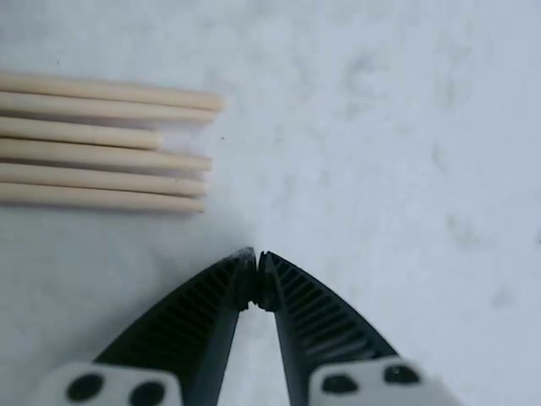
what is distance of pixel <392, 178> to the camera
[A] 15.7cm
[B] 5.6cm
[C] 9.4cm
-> A
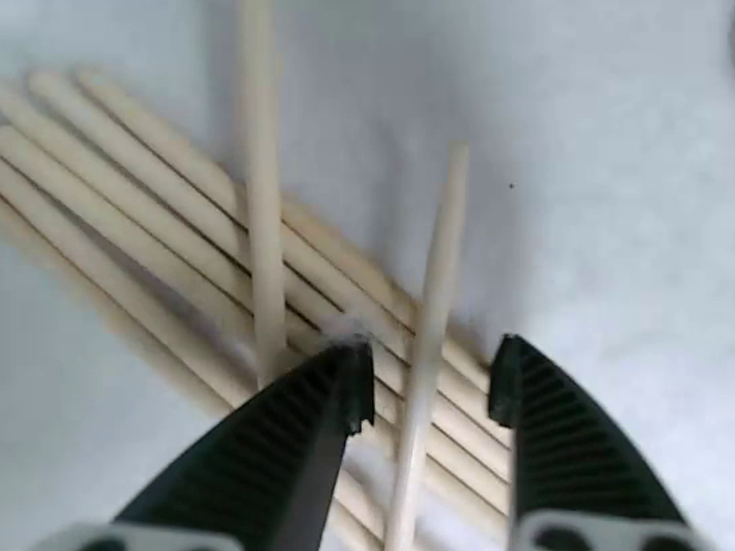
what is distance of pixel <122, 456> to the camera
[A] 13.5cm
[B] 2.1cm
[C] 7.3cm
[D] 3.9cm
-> A
